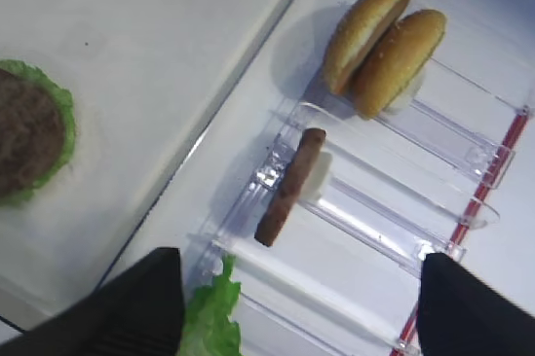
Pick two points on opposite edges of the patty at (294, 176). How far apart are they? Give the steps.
Actual size ≈ 8.8 cm
Edges: (262, 244), (319, 128)
Size in pixels = √((319 - 262)² + (244 - 128)²) = 129 px
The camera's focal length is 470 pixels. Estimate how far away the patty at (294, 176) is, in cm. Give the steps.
Depth = focal length × actual size / size in pixels = 470 × 8.8 / 129 = 32.1 cm
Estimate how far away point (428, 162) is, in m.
0.407
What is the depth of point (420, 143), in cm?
40.9
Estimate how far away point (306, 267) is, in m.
0.383
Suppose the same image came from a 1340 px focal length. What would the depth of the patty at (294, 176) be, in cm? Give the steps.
Depth = focal length × actual size / size in pixels = 1340 × 8.8 / 129 = 91.4 cm
